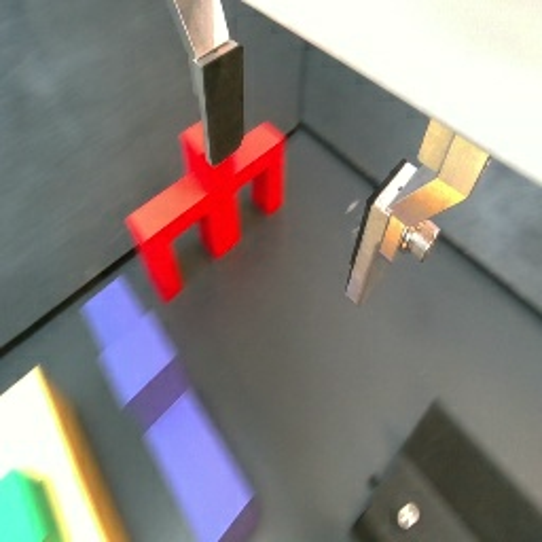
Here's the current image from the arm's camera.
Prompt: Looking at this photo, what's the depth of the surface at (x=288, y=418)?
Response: The depth is 26.7 centimetres.

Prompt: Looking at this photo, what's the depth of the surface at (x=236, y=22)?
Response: The depth is 39.2 centimetres.

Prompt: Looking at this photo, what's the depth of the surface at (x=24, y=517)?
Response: The depth is 16.3 centimetres.

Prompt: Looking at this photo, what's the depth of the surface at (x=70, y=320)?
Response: The depth is 31.4 centimetres.

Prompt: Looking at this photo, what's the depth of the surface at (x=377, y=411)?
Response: The depth is 26.9 centimetres.

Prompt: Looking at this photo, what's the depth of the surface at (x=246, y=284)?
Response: The depth is 33.1 centimetres.

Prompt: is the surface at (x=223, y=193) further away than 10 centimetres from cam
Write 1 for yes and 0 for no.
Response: 1

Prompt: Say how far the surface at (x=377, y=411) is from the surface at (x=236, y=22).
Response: Roughly 35.6 centimetres.

